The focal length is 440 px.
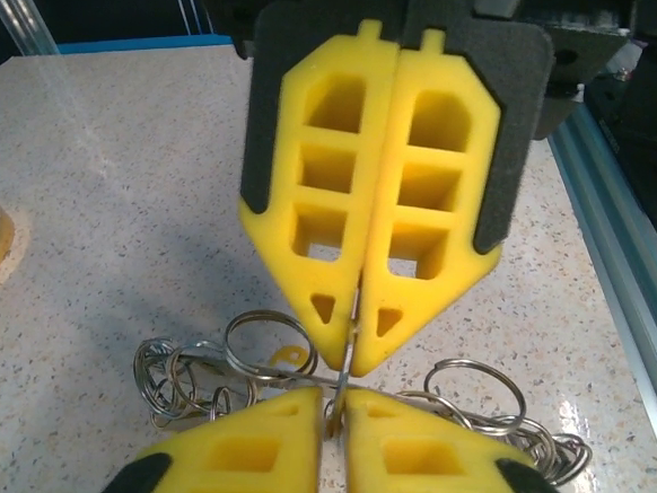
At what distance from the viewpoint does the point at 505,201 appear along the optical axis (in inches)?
3.18

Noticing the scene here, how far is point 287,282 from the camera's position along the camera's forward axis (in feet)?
0.282

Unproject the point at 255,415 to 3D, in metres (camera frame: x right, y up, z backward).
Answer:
(-0.013, -0.030, -0.076)

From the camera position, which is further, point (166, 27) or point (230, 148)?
point (166, 27)

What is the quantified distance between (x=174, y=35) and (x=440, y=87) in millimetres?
710

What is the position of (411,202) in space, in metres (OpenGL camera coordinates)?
(0.017, 0.009, -0.093)

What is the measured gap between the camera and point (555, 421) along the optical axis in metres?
0.207

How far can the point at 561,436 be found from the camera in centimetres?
20.0

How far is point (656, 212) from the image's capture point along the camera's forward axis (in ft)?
0.961

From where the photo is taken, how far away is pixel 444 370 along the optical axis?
0.757ft

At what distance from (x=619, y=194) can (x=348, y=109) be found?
30.8 centimetres

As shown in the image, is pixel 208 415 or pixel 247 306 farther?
pixel 247 306

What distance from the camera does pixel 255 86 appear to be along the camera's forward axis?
0.082 m

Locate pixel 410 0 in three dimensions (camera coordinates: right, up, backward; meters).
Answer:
(0.014, 0.043, -0.076)

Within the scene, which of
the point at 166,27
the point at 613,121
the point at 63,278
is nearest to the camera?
the point at 63,278

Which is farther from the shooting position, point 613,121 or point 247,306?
point 613,121

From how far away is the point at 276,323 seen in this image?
263mm

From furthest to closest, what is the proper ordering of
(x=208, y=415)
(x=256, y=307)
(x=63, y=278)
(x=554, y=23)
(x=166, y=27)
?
(x=166, y=27) → (x=63, y=278) → (x=256, y=307) → (x=208, y=415) → (x=554, y=23)

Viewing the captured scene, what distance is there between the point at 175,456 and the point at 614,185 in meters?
0.357

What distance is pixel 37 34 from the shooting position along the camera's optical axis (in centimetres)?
66.8

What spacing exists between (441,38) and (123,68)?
611mm

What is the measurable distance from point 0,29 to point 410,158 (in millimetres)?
809

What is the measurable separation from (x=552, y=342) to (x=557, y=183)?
0.143 meters
